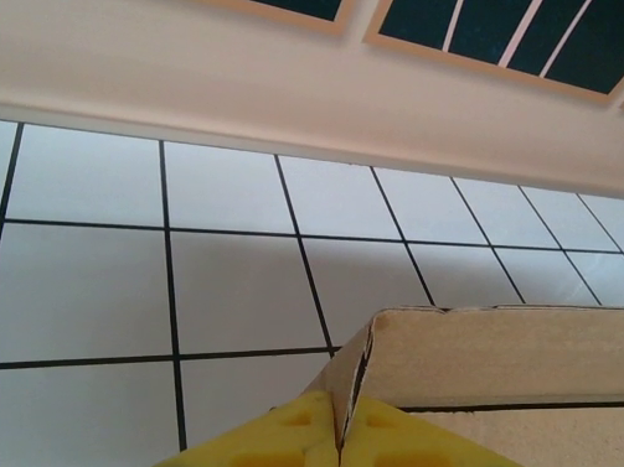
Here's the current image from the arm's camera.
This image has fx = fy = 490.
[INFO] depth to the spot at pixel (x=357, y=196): 45 cm.
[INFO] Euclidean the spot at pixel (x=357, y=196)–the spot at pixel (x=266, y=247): 12 cm.
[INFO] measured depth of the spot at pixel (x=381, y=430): 8 cm.
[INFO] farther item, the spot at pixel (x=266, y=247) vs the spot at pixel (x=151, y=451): The spot at pixel (x=266, y=247).
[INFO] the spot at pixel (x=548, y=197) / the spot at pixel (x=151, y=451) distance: 51 cm.
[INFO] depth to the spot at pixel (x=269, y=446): 7 cm.
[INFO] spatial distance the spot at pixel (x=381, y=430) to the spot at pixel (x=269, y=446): 2 cm.
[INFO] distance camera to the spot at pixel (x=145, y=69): 40 cm.
